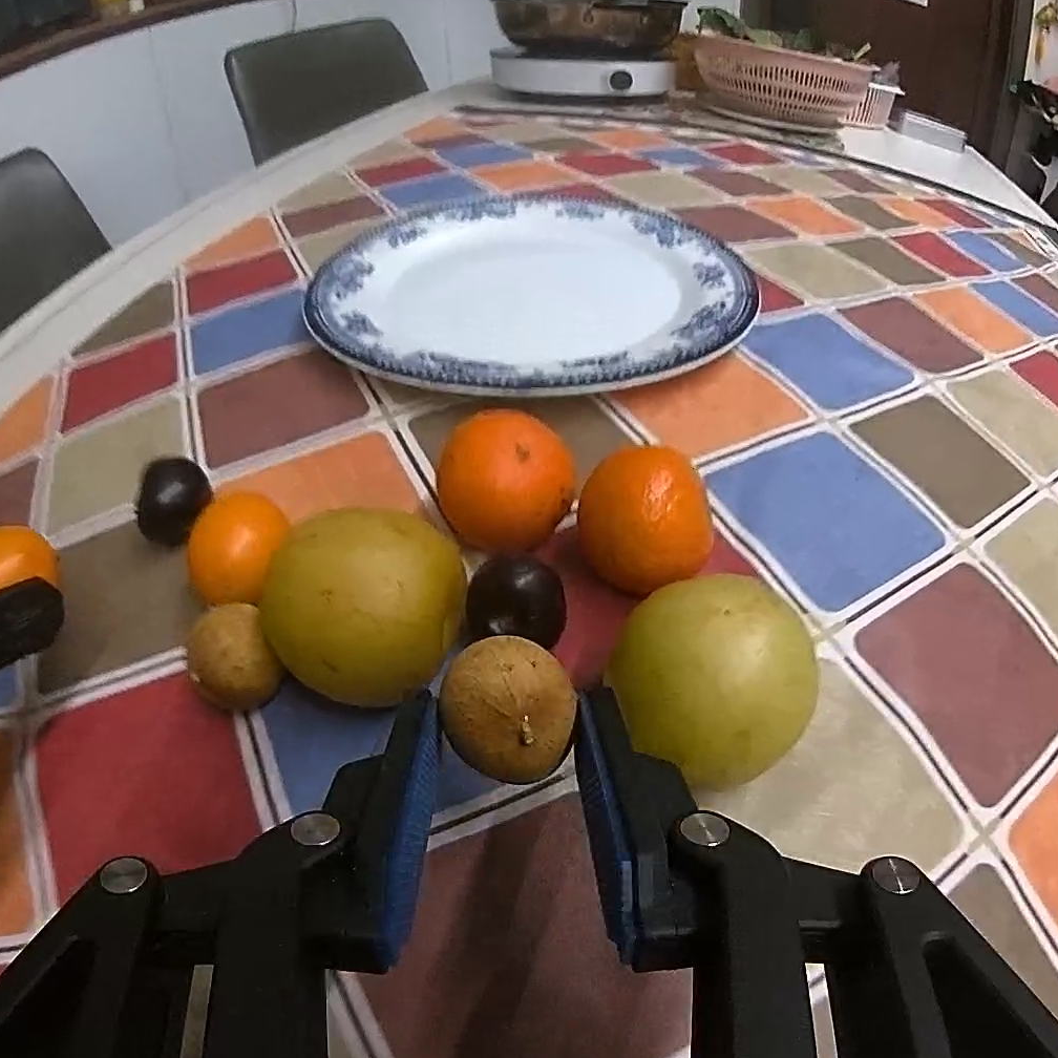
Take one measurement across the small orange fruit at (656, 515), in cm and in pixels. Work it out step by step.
Actual span ≈ 3.5 cm
Edge pixels: (578, 533), (707, 505)
Span in pixels = √((707 - 578)² + (533 - 505)²) = 132 px
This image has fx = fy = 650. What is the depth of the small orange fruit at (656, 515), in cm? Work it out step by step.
Depth = focal length × actual span / span in pixels = 650 × 3.5 / 132 = 17.2 cm
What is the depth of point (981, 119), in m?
1.410
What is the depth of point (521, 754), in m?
0.102
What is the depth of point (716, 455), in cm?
21.8
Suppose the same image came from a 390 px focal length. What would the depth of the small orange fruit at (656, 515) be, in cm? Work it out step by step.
Depth = focal length × actual span / span in pixels = 390 × 3.5 / 132 = 10.3 cm
